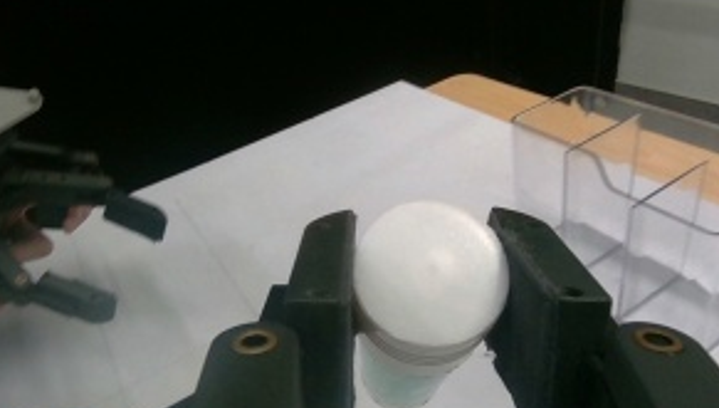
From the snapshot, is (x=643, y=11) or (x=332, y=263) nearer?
(x=332, y=263)

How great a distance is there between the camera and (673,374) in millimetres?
60

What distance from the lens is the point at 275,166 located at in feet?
1.736

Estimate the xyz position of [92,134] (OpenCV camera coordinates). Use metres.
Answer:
(-0.446, -0.115, 0.913)

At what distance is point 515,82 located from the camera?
5.043 ft

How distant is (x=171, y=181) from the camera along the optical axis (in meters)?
0.541

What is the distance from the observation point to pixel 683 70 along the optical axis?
167.0cm

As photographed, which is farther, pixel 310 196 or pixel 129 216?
pixel 310 196

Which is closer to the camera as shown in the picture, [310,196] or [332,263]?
[332,263]

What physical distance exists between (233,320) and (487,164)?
0.248 meters

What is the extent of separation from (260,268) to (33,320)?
170 millimetres

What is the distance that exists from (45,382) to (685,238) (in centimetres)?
37.5

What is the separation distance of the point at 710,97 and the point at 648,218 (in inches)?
67.39

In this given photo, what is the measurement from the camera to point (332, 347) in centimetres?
7.3

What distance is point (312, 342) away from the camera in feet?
0.239

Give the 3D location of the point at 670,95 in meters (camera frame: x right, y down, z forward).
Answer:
(1.020, -0.356, 1.738)

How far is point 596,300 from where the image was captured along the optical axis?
0.071 metres

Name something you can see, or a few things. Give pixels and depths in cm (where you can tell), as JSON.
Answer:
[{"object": "bottle", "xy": [426, 288], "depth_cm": 8.6}, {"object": "clear divided box", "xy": [663, 208]}]
